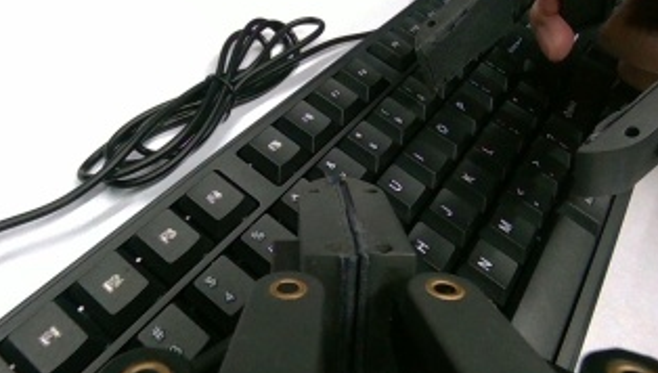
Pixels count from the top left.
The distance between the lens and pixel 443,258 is 14.5 centimetres.
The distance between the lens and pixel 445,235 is 15.2 centimetres.
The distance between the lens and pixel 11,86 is 17.3 centimetres.
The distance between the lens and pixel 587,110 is 21.2 centimetres.
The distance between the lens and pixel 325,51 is 22.7 centimetres.
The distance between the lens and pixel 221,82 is 18.2 centimetres.
